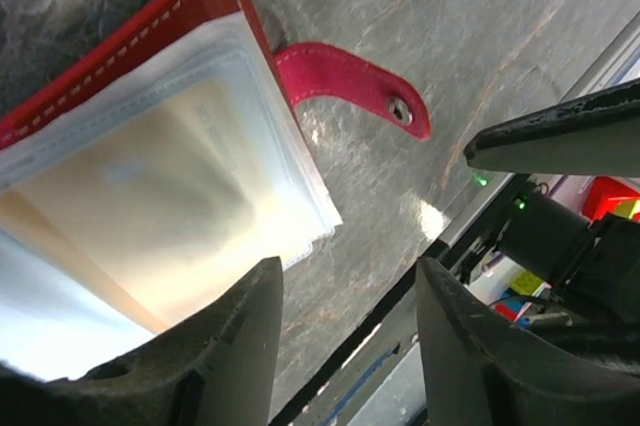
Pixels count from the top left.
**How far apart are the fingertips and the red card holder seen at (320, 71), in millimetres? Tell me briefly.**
About 57 mm from the red card holder.

